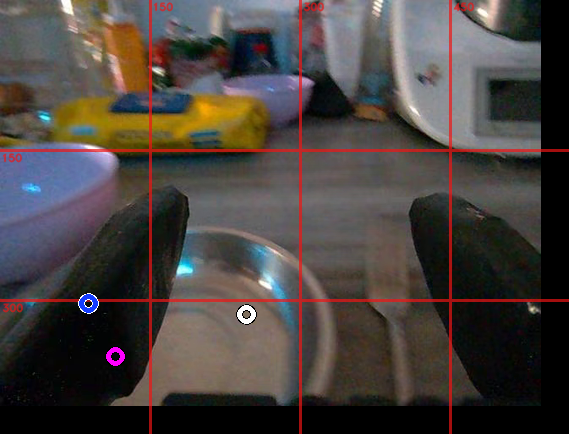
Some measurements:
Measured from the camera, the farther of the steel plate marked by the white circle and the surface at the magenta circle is the steel plate marked by the white circle.
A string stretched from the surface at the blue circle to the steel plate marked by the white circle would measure 0.132 m.
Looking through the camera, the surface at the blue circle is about 0.055 m away.
